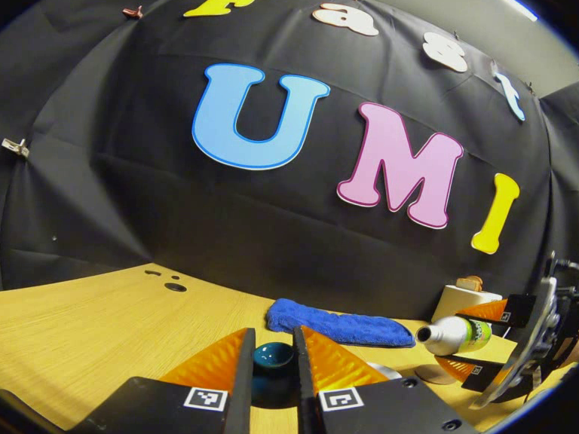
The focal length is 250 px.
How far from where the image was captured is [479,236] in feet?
1.882

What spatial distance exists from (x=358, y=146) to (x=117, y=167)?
622 millimetres

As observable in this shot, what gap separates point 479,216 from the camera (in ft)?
1.891

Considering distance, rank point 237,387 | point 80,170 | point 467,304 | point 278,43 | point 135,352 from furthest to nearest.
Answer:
point 278,43, point 467,304, point 80,170, point 135,352, point 237,387

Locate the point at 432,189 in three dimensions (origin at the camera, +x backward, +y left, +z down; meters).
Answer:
(-0.568, -0.388, -0.085)

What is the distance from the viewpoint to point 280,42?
548 millimetres

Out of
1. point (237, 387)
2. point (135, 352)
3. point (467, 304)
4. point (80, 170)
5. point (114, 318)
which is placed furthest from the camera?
point (467, 304)

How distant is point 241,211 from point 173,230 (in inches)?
7.49

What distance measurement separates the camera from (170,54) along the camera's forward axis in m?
0.491

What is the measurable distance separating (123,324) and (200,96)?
58.6 centimetres

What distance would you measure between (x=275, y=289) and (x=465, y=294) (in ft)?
1.751

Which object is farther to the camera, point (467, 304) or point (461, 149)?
point (461, 149)

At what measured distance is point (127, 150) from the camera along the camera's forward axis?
49.7 centimetres

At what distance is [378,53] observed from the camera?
0.594 metres

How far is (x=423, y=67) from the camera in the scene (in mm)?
623

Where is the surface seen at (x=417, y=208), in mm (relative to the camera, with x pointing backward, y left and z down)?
(-565, -333, -26)

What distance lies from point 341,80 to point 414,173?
1.159 feet

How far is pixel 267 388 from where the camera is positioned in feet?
0.299

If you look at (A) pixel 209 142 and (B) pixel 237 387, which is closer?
(B) pixel 237 387

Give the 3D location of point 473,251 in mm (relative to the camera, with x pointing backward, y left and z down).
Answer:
(-578, -567, 116)

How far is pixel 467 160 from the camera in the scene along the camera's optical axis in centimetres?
58.8

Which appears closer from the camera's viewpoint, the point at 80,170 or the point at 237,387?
the point at 237,387

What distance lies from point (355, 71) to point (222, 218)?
2.009 feet
